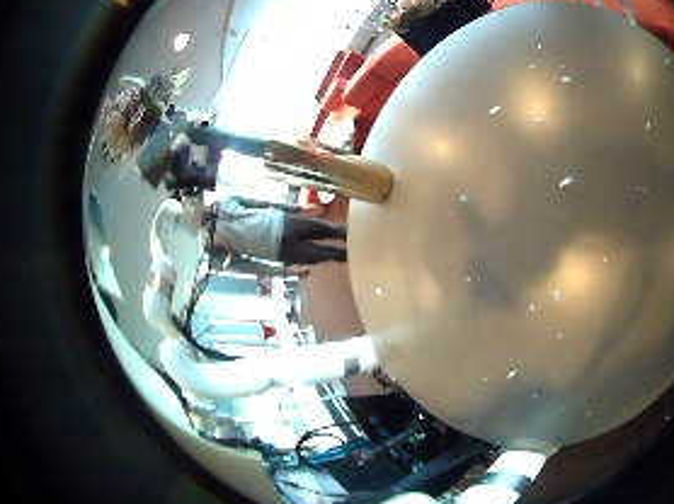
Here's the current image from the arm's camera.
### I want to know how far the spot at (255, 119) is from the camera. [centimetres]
369.7

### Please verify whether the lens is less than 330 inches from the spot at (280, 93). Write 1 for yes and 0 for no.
1

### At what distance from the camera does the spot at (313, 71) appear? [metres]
3.177

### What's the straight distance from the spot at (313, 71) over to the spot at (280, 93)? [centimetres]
97.0

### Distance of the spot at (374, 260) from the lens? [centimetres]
45.0

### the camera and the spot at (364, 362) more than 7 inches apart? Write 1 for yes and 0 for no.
1

